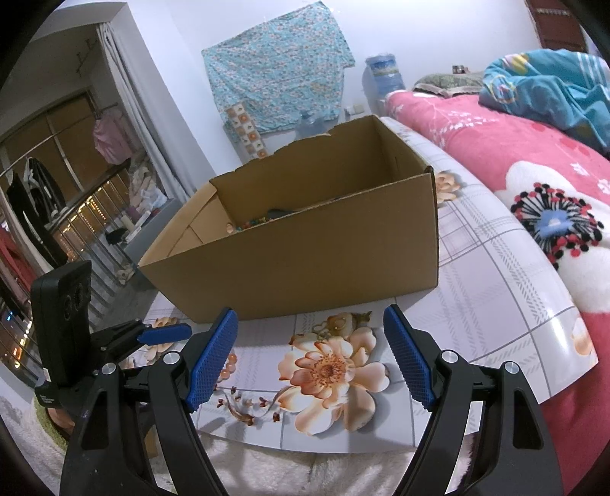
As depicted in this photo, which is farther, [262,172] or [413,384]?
[262,172]

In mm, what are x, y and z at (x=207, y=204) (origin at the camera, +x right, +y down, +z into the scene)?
(-176, -78, 360)

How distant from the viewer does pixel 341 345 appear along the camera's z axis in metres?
0.19

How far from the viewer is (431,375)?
6.2cm

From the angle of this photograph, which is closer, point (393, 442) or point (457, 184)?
point (393, 442)

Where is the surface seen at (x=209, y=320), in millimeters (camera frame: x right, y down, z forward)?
(-132, 88, 269)

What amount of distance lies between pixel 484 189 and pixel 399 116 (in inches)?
20.16

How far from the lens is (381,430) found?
0.12 meters

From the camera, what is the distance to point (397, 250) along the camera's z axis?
16.3cm

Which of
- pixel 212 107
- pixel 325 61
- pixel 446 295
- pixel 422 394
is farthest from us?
pixel 212 107

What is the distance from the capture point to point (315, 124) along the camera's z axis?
74.13 inches

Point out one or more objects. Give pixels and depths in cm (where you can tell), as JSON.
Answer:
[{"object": "box", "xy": [305, 244], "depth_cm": 16.4}, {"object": "small gold ring", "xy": [339, 324]}, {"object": "pink floral blanket", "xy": [533, 183]}, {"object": "board", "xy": [495, 290], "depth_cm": 14.6}, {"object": "bracelet", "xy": [227, 368]}]

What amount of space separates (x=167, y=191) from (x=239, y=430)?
2.02 metres

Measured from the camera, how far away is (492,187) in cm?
23.0

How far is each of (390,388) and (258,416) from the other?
114mm

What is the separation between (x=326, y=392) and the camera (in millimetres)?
162

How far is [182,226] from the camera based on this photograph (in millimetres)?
299

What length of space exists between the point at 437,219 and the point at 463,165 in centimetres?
25.0
